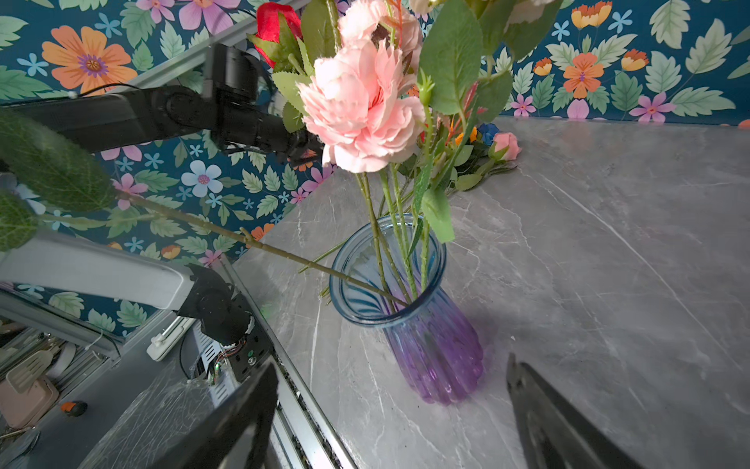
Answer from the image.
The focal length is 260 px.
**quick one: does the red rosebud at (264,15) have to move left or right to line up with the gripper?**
Right.

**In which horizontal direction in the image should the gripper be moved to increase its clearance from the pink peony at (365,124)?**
Right.

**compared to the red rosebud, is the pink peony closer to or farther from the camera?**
Closer.

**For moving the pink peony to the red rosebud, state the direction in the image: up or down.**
Up.

